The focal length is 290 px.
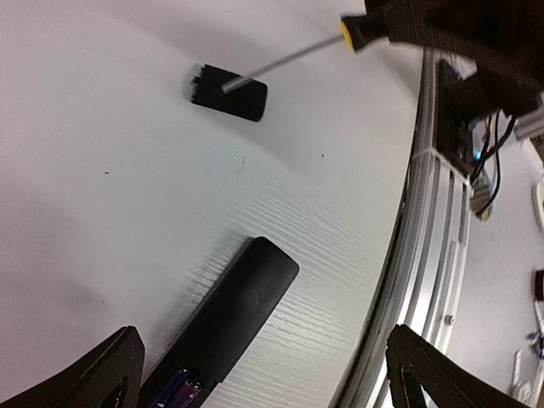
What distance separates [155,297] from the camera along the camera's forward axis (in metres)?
0.165

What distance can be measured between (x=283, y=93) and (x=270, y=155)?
6.4 centimetres

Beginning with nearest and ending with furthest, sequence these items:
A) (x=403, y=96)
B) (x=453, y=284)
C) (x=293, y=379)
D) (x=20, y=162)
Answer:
1. (x=20, y=162)
2. (x=293, y=379)
3. (x=453, y=284)
4. (x=403, y=96)

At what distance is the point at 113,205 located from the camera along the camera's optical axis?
6.65 inches

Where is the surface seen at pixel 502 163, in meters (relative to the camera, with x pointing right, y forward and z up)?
(0.418, 0.386, 0.062)

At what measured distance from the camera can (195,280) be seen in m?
0.177

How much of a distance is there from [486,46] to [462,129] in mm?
293

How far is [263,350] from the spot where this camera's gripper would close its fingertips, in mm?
101

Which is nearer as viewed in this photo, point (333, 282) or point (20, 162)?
point (20, 162)

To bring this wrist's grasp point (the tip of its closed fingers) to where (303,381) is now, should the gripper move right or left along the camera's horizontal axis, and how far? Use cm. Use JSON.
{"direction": "right", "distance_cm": 3.0}

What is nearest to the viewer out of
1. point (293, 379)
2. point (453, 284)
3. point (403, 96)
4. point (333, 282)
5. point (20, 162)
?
point (20, 162)

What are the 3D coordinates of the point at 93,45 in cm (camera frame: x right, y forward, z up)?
(-14.1, 18.7, 12.6)

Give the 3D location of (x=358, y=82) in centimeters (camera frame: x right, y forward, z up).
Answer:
(10.2, 28.7, 12.7)

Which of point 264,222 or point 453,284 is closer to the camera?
point 264,222

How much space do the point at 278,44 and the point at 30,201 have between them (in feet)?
0.826

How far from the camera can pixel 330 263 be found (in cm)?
21.7

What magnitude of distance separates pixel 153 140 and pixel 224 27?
5.36 inches

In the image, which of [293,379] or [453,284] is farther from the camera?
[453,284]

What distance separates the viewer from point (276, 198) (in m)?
0.214

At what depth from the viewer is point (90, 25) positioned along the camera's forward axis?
189mm

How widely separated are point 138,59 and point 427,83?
0.360m

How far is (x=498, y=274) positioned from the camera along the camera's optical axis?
0.987ft

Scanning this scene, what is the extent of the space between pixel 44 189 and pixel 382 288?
0.273 meters

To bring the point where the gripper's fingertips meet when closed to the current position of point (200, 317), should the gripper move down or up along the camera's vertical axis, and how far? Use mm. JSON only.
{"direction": "down", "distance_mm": 20}

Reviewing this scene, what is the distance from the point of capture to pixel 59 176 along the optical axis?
0.519ft

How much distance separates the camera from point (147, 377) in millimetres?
149

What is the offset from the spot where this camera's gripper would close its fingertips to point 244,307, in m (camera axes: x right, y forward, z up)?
(-0.012, 0.080, -0.015)
